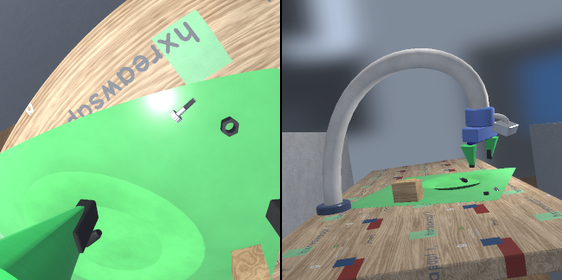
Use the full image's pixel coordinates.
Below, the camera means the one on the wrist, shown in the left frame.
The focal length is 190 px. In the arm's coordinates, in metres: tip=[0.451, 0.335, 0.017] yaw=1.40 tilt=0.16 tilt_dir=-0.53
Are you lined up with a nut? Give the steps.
Nut: at (232, 130)
Where the gripper would land: (183, 147)
Error right in the image ≈ 0.037 m
Error up in the image ≈ 0.019 m
Image right, in the arm's axes = (cos(yaw), sin(yaw)) = (cos(1.40), sin(1.40)) = (0.170, 0.985)
Image up, in the arm's axes = (-sin(yaw), cos(yaw)) = (-0.985, 0.170)
Move = error right × image right + error up × image up = 0.037 × (0.170, 0.985) + 0.019 × (-0.985, 0.170) = (-0.012, 0.040) m
Target = tip + move = (0.451, 0.335) + (-0.012, 0.040) = (0.439, 0.375) m
Distance to move = √((-0.012)² + 0.040²) = 0.042 m
Lined up (within 0.02 m)? 0.042 ≥ 0.02, so no
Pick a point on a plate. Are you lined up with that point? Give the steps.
Plate: at (128, 227)
Where the gripper would land: (183, 147)
Error right in the image ≈ -0.054 m
Error up in the image ≈ -0.098 m
Image right, in the arm's axes = (cos(yaw), sin(yaw)) = (cos(1.40), sin(1.40)) = (0.170, 0.985)
Image up, in the arm's axes = (-sin(yaw), cos(yaw)) = (-0.985, 0.170)
Move = error right × image right + error up × image up = -0.054 × (0.170, 0.985) + (-0.098) × (-0.985, 0.170) = (0.087, -0.070) m
Target = tip + move = (0.451, 0.335) + (0.087, -0.070) = (0.538, 0.265) m
Distance to move = √(0.087² + (-0.070)²) = 0.112 m
Lined up (within 0.02 m)? 0.112 ≥ 0.02, so no
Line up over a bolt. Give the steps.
Bolt: at (181, 110)
Where the gripper would land: (183, 147)
Error right in the image ≈ -0.003 m
Error up in the image ≈ 0.032 m
Image right, in the arm's axes = (cos(yaw), sin(yaw)) = (cos(1.40), sin(1.40)) = (0.170, 0.985)
Image up, in the arm's axes = (-sin(yaw), cos(yaw)) = (-0.985, 0.170)
Move = error right × image right + error up × image up = -0.003 × (0.170, 0.985) + 0.032 × (-0.985, 0.170) = (-0.032, 0.002) m
Target = tip + move = (0.451, 0.335) + (-0.032, 0.002) = (0.419, 0.337) m
Distance to move = √((-0.032)² + 0.002²) = 0.032 m
Already lined up (within 0.02 m)? 0.032 ≥ 0.02, so no
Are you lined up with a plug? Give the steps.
Plug: at (94, 237)
Where the gripper would land: (183, 147)
Error right in the image ≈ -0.092 m
Error up in the image ≈ -0.109 m
Image right, in the arm's axes = (cos(yaw), sin(yaw)) = (cos(1.40), sin(1.40)) = (0.170, 0.985)
Image up, in the arm's axes = (-sin(yaw), cos(yaw)) = (-0.985, 0.170)
Move = error right × image right + error up × image up = -0.092 × (0.170, 0.985) + (-0.109) × (-0.985, 0.170) = (0.092, -0.109) m
Target = tip + move = (0.451, 0.335) + (0.092, -0.109) = (0.543, 0.226) m
Distance to move = √(0.092² + (-0.109)²) = 0.143 m
Lined up (within 0.02 m)? 0.143 ≥ 0.02, so no
